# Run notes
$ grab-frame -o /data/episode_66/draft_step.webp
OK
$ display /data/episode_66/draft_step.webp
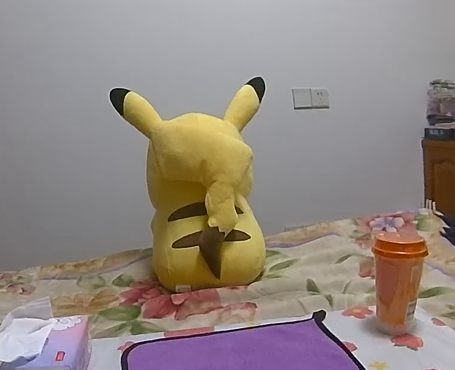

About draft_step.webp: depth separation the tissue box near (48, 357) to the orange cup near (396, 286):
12.7 cm
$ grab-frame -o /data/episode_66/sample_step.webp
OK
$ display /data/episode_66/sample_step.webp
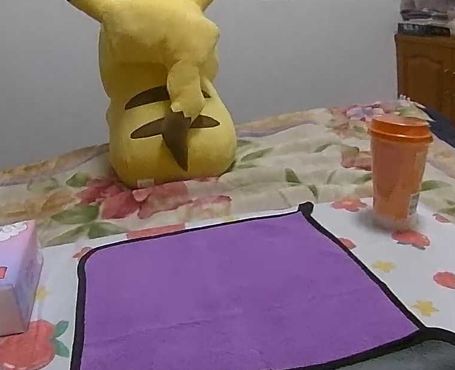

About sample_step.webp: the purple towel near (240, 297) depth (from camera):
40.6 cm
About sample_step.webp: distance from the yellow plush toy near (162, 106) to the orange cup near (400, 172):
41.3 cm
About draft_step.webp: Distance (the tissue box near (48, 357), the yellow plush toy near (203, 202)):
48.4 cm
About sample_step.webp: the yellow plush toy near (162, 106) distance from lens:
75.1 cm
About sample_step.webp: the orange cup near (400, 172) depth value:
50.9 cm
